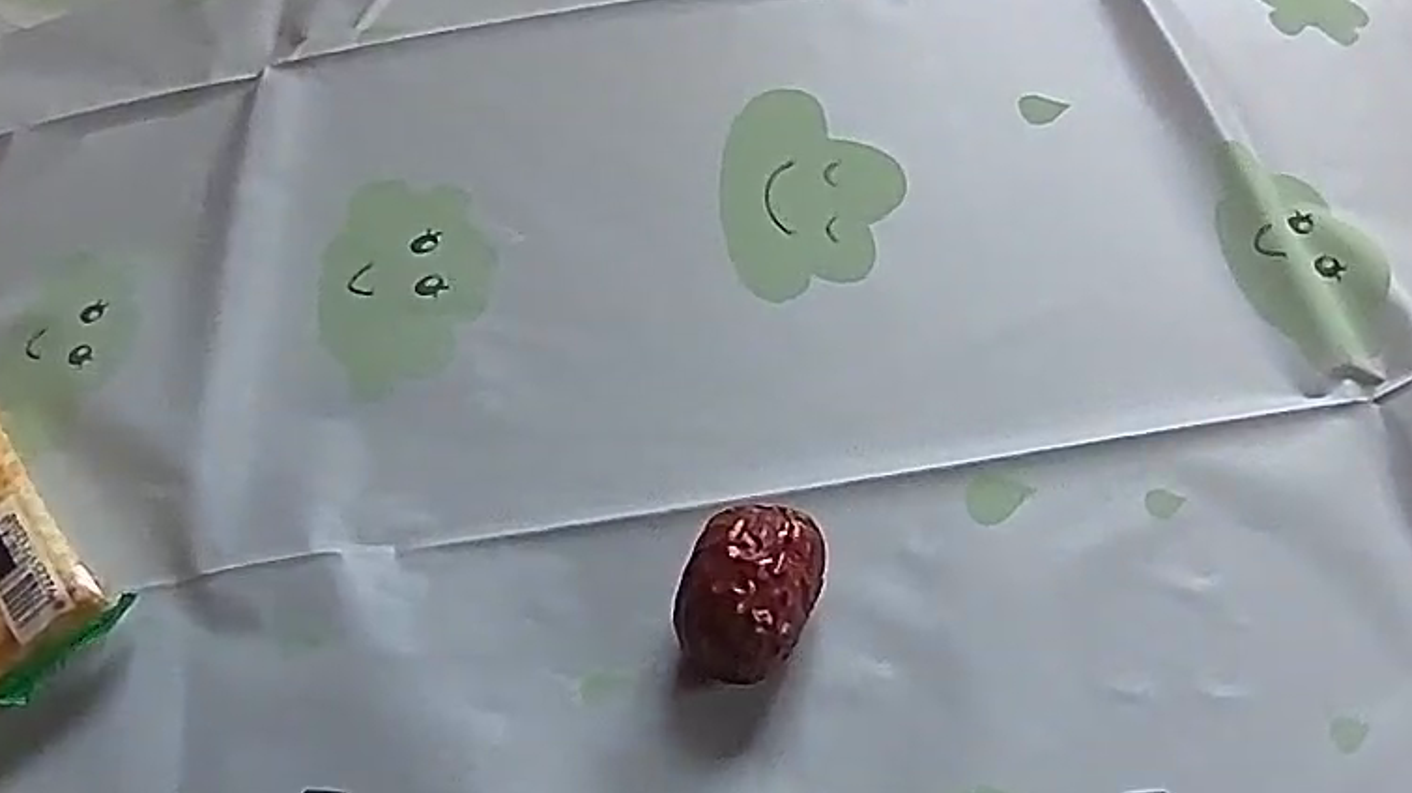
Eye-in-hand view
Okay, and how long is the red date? 0.034 m.
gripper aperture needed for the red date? 0.024 m.
